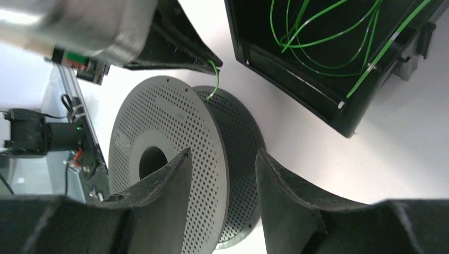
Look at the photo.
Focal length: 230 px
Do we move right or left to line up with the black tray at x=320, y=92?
Pretty sure it's right.
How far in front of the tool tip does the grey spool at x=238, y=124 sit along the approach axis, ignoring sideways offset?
Estimated 0.073 m.
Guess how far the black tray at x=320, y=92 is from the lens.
Estimated at 0.152 m.
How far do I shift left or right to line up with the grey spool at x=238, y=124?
Maybe 0.014 m to the right.
